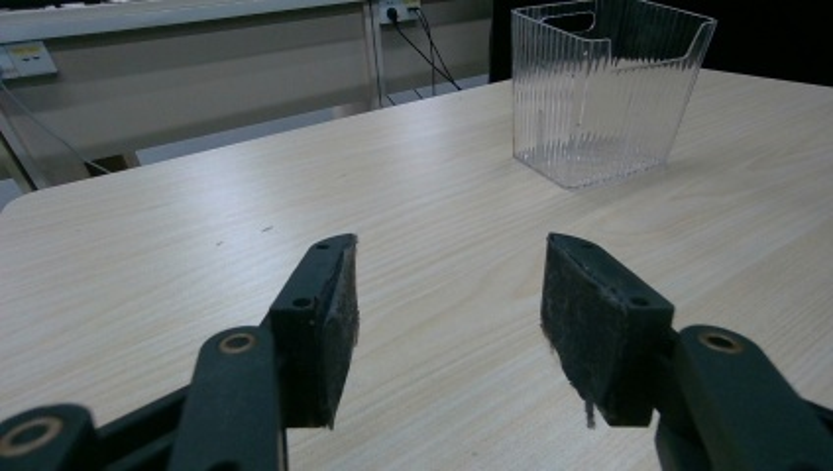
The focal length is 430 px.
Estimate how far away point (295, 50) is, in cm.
139.7
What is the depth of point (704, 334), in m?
0.07
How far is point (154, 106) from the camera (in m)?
1.27
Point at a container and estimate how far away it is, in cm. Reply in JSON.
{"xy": [608, 53], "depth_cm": 26.1}
